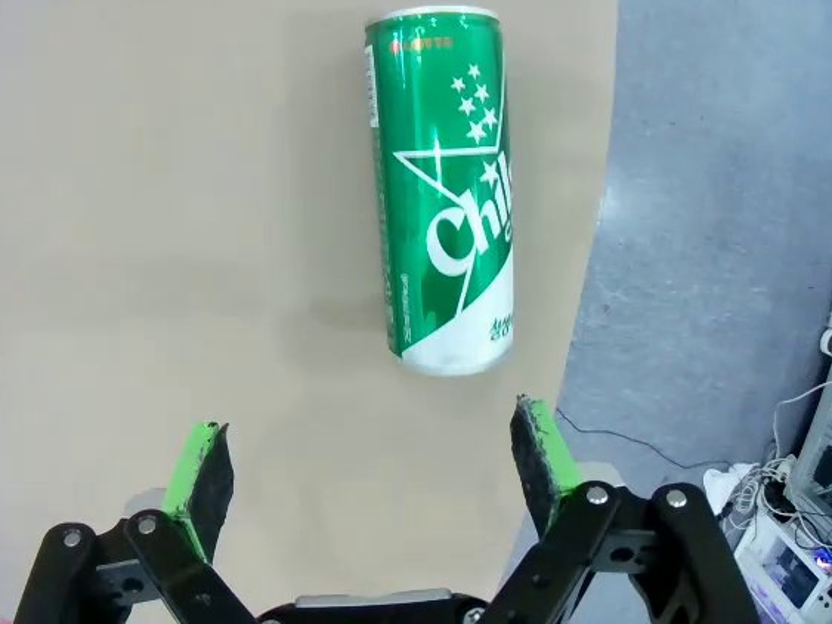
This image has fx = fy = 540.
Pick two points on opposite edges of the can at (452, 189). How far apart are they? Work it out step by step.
Physical span ≈ 5.1 cm
Endpoints: (377, 195), (511, 185)
Span in the image = √((511 - 377)² + (195 - 185)²) = 134 px
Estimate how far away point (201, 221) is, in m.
0.234
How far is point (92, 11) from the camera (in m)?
0.203
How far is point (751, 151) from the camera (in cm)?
112.7
